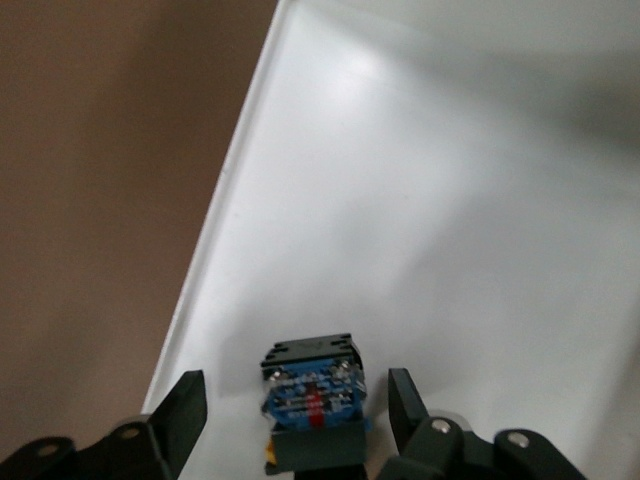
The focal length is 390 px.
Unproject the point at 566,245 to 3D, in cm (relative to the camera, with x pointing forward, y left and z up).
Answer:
(15.7, -10.0, -0.2)

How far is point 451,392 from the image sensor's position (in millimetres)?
163

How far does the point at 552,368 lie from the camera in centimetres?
16.0

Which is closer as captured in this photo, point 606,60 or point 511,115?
point 606,60

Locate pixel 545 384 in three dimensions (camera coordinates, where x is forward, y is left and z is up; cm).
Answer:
(16.0, -9.3, -6.0)

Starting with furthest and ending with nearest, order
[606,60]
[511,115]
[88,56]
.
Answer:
[88,56] → [511,115] → [606,60]

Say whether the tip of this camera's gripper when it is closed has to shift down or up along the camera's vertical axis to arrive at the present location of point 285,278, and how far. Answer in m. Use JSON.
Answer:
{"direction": "up", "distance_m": 0.044}

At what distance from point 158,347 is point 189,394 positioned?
52 millimetres

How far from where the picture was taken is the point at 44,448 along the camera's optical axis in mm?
100

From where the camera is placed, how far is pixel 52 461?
9.6 centimetres

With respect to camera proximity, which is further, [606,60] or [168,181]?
[168,181]

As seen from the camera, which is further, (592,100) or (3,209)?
(3,209)

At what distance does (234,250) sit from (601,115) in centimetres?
15.8

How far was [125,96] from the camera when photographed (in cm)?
17.6

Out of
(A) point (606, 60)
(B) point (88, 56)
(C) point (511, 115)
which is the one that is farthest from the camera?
(B) point (88, 56)

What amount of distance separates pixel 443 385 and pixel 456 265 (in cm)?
5.1

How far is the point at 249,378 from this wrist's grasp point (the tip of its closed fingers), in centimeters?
2.2

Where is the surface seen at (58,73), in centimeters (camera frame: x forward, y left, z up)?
(17.9, 12.3, 7.8)

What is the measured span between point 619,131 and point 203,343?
192mm

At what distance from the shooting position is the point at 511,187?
6.18 inches

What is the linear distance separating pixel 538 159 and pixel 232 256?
0.437ft

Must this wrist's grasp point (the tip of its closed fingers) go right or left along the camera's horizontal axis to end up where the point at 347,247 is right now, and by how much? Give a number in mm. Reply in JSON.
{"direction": "right", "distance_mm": 21}

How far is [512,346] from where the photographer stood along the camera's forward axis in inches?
6.31

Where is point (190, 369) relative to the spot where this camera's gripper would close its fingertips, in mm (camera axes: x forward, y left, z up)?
(10, 49, 2)

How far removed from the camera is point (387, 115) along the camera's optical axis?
159 millimetres

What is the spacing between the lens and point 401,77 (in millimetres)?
158
